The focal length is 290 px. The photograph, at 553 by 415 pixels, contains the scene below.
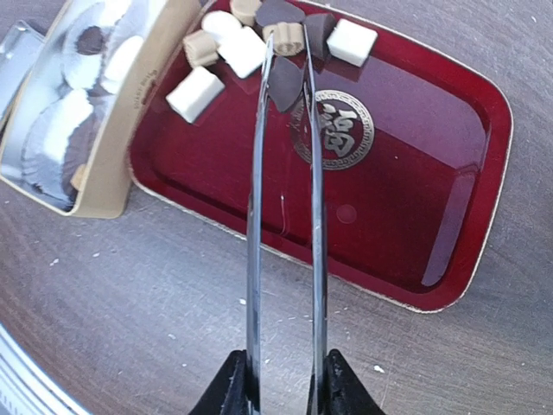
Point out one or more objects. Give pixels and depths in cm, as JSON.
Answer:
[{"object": "red tray", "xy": [406, 173], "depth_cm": 17.8}, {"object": "gold tin", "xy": [112, 164], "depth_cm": 16.7}]

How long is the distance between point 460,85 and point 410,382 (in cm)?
21.6

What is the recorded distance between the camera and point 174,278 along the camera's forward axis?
0.188 m

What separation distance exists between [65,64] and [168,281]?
0.699 ft

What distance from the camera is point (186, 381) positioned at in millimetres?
181

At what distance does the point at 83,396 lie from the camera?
0.611 ft

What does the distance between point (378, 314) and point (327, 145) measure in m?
0.114

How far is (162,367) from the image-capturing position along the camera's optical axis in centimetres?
18.3

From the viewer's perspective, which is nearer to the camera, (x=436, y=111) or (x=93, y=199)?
(x=93, y=199)

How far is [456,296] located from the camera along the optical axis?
0.151 metres

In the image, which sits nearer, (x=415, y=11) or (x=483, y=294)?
(x=483, y=294)

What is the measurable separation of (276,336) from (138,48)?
0.670 feet

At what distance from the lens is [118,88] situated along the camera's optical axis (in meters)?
0.148

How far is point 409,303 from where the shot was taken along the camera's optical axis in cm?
15.7

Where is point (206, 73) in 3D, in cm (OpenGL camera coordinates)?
(-5.0, 8.9, -17.9)

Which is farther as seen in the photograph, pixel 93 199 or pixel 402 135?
pixel 402 135

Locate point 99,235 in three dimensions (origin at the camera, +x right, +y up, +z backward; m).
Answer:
(-0.139, -0.023, -0.195)

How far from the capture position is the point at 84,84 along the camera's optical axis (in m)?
0.198
